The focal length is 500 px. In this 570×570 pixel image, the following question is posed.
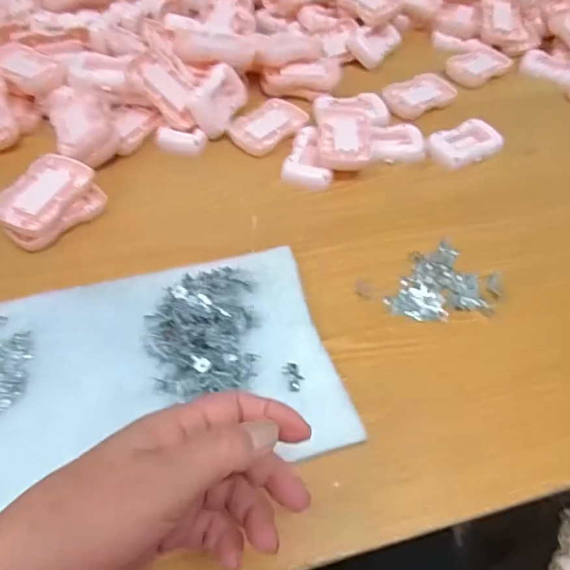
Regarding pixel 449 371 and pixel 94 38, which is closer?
pixel 449 371

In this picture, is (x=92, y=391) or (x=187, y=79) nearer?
(x=92, y=391)

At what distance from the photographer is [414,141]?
56.1 centimetres

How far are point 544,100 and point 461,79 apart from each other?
0.108 m

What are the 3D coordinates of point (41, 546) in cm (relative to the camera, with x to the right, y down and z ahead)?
(-9.6, 10.3, 19.8)

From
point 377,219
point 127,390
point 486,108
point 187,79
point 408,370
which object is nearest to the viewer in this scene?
point 127,390

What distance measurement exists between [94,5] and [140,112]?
7.12 inches

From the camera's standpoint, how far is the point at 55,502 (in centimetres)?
20.6

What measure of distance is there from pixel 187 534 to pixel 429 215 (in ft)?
1.216

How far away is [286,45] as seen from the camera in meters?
0.616

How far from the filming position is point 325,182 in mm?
517

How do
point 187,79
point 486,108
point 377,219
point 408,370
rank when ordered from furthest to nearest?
point 486,108 > point 187,79 > point 377,219 > point 408,370

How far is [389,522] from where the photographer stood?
33.6 centimetres

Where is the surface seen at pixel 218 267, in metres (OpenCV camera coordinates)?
(-0.057, -0.015, 0.433)

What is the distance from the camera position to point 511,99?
0.633m

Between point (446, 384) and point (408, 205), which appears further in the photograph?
point (408, 205)

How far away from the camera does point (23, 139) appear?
54.6cm

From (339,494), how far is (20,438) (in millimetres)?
223

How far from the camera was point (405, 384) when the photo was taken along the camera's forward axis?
1.305 ft

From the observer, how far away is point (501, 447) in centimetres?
37.0

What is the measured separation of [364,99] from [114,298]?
0.381m

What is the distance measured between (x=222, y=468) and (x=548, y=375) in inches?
11.81

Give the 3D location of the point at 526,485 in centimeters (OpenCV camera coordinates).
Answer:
(17.0, 14.1, 35.3)
